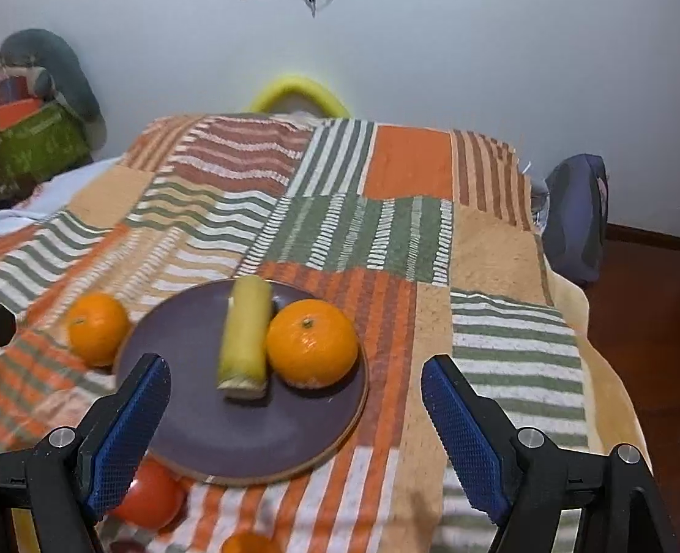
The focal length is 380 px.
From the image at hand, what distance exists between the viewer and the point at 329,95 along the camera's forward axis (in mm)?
1198

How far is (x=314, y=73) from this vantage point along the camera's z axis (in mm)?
1163

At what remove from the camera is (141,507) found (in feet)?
0.551

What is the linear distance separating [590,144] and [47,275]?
5.336 feet

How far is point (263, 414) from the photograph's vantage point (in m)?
0.256

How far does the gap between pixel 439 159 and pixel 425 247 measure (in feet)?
0.553

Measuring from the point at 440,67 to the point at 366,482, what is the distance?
49.02 inches

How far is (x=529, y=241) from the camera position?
424 mm

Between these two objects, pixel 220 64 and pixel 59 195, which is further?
pixel 220 64

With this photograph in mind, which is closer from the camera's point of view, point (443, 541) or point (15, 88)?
point (443, 541)

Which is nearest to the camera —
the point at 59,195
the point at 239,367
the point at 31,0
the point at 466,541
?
the point at 466,541

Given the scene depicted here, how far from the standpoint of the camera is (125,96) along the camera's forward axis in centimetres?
124.3

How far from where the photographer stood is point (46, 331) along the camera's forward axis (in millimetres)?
280

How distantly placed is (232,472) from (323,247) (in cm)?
25.3

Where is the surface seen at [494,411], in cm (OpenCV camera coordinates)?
(4.0, 3.4, 8.7)

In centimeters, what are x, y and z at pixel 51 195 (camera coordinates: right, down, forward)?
(-72.1, -20.4, 73.6)

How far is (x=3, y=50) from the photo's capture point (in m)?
0.930

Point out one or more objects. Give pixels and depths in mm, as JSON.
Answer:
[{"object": "dimpled orange", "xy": [313, 343], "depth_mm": 252}, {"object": "glossy red tomato", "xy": [155, 496], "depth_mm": 174}]
